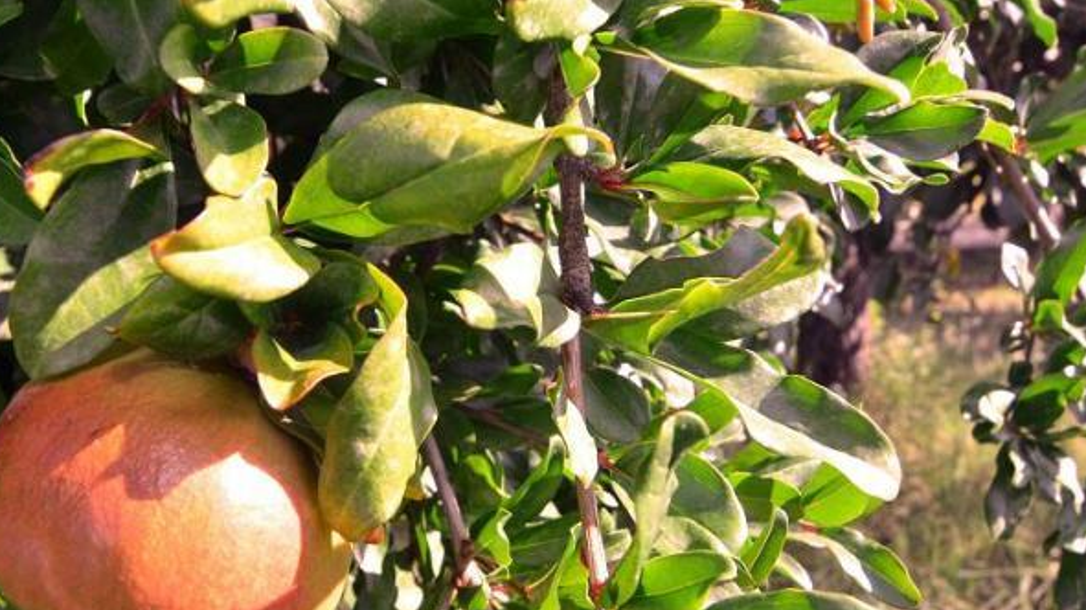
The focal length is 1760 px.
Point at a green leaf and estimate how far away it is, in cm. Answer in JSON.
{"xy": [416, 169], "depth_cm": 38.1}
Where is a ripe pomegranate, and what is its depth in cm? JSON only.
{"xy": [146, 546], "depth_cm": 38.5}
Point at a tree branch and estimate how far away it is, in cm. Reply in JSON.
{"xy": [480, 579], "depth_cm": 50.0}
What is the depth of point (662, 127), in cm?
47.2
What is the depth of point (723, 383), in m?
0.474
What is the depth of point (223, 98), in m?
0.413
